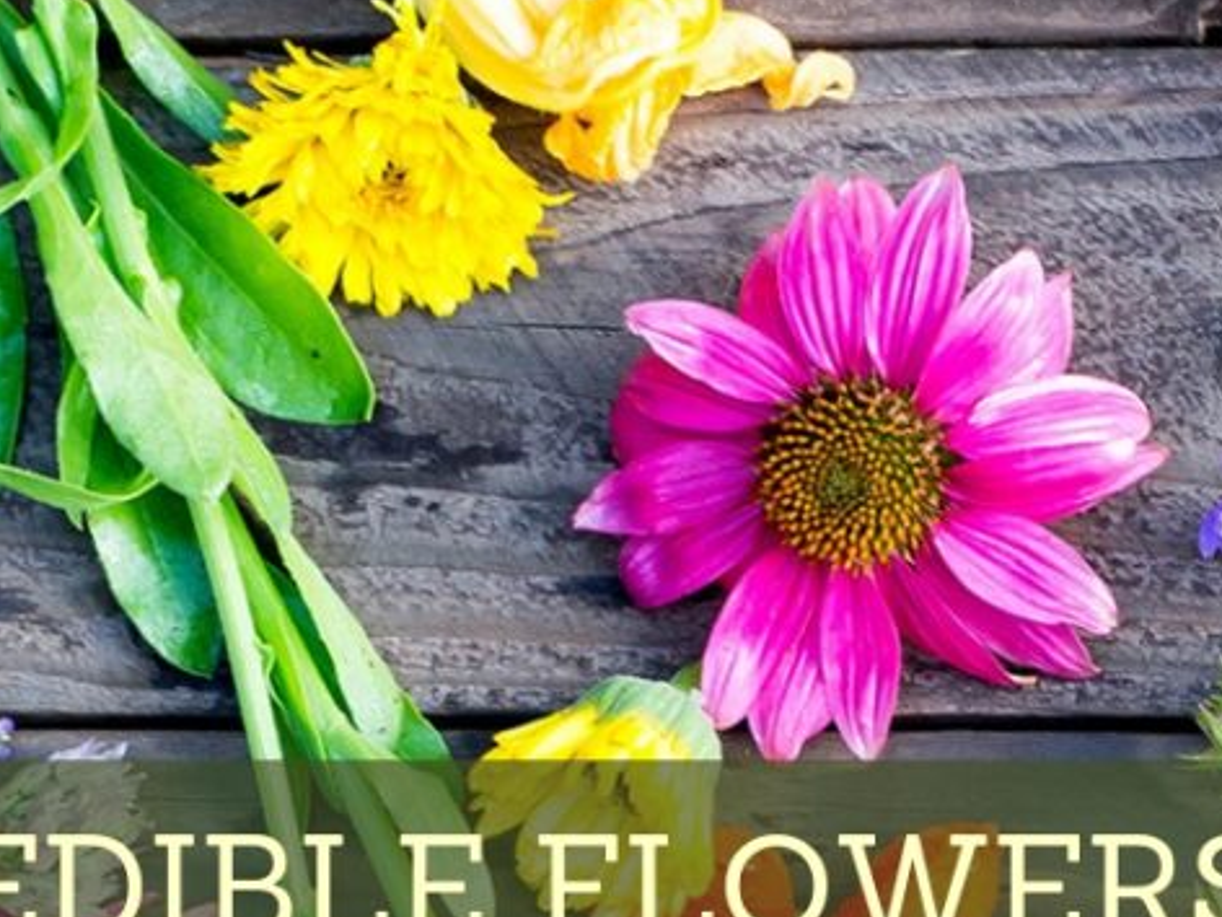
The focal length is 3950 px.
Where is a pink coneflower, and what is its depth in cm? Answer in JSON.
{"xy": [871, 464], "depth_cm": 58.8}
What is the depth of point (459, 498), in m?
0.612
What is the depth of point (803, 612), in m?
0.593
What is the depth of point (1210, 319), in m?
0.609
